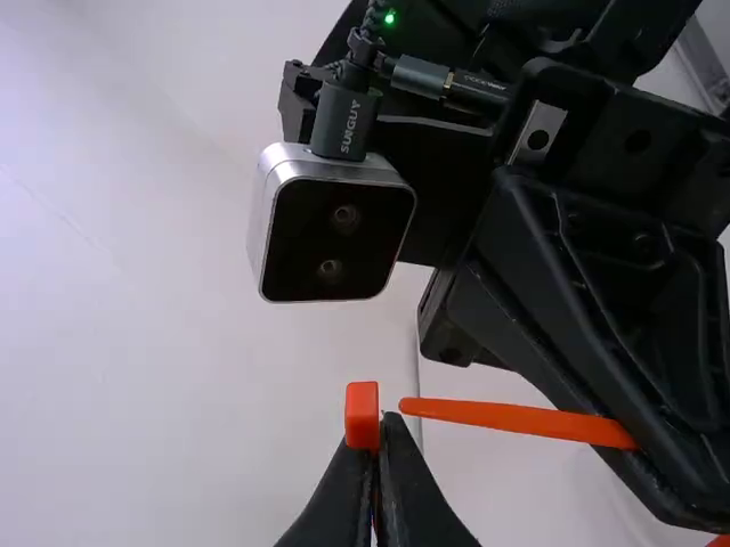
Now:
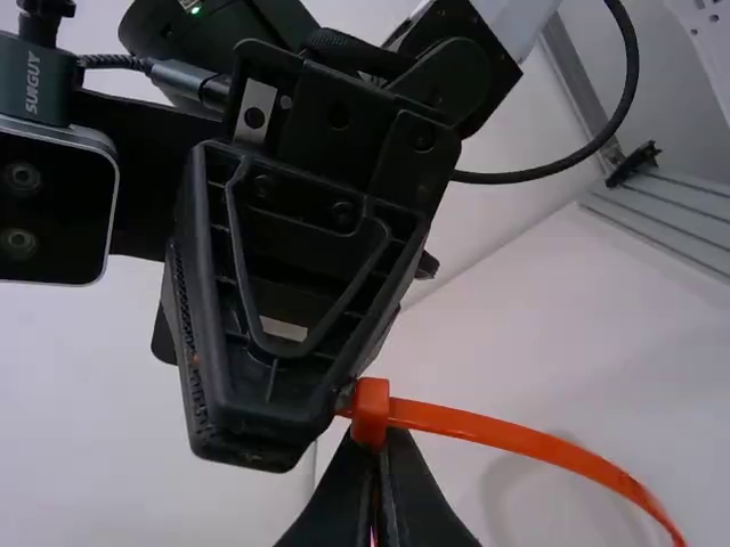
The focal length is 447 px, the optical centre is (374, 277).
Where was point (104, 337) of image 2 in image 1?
[235, 314]
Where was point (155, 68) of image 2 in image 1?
moved
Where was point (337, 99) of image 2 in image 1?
moved
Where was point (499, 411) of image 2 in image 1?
hidden
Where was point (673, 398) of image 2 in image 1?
out of view
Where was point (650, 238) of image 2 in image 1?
out of view
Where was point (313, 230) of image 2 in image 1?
moved
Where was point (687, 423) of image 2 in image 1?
out of view
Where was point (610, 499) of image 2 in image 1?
out of view
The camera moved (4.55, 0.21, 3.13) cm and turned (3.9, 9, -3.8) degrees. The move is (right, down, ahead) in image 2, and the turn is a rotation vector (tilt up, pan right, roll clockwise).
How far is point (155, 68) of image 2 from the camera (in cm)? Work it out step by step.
In image 1: it moved, so can't triangulate
Depth ≈ 18.2 cm
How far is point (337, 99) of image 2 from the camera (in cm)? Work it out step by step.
In image 1: it moved, so can't triangulate
Depth ≈ 13.1 cm
